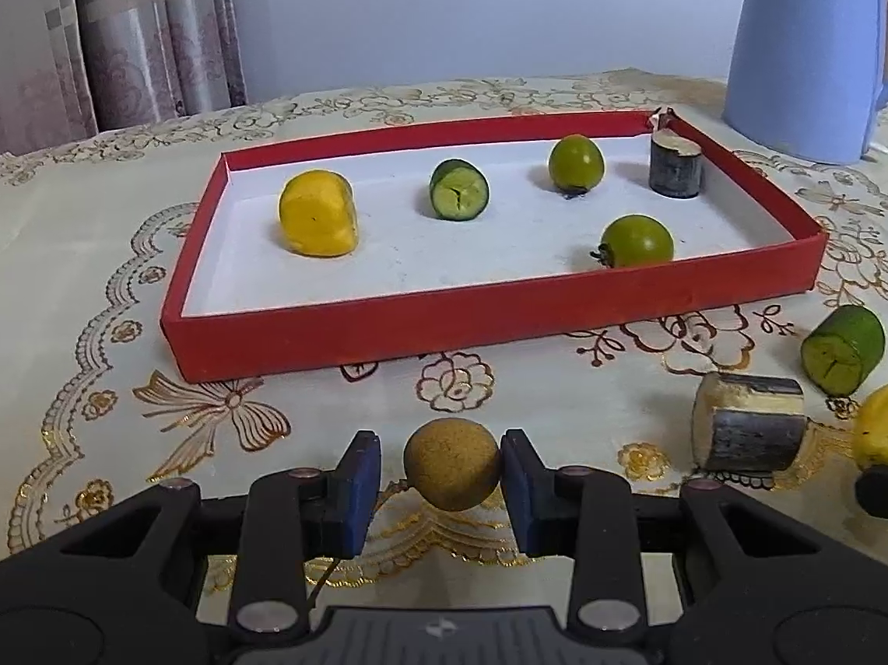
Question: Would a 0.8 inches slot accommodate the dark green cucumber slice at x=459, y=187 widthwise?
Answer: no

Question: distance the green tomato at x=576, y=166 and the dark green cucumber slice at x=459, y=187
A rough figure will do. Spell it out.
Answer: three inches

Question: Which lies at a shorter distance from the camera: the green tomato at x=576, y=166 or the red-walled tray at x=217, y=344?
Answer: the red-walled tray

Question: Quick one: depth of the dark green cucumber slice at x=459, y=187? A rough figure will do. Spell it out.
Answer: thirteen inches

